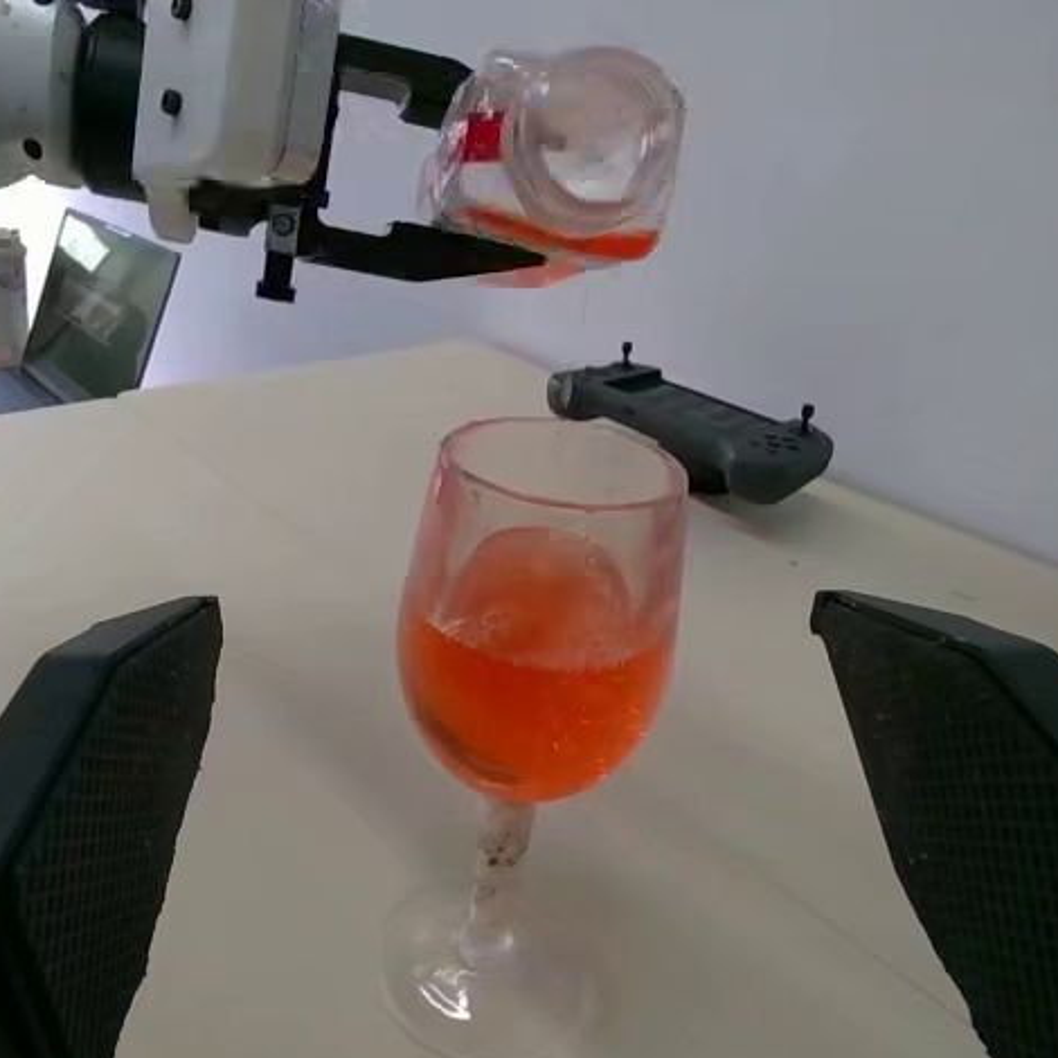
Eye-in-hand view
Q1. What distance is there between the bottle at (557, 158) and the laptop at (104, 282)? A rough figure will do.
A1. 95 cm

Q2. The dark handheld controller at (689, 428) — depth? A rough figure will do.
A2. 61 cm

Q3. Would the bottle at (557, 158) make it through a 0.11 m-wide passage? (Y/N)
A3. Y

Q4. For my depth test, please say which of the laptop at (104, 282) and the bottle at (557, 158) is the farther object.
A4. the laptop

